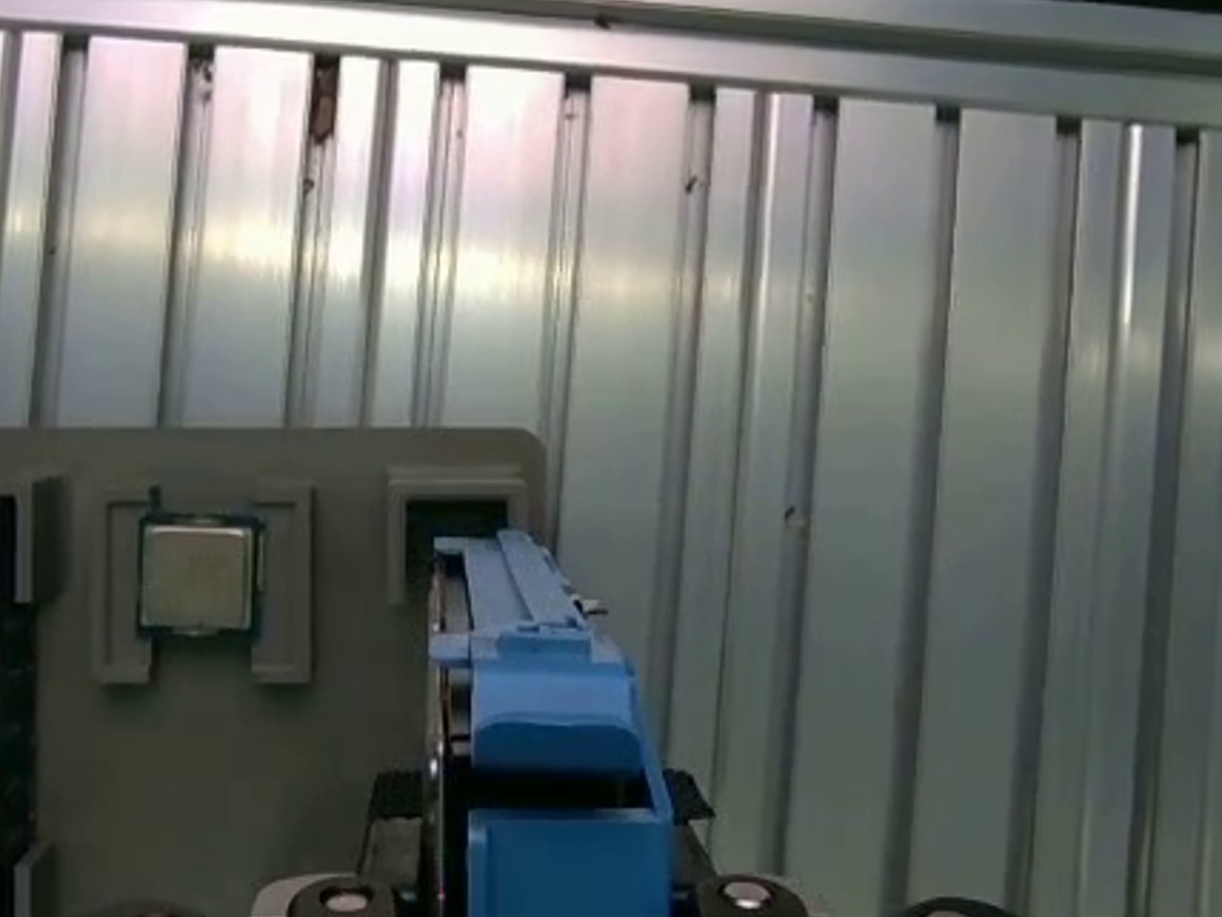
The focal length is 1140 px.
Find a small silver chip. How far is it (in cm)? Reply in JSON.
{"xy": [192, 567], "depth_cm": 33.2}
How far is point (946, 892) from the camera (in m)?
0.363
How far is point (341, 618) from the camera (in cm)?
34.4
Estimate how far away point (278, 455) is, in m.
0.345
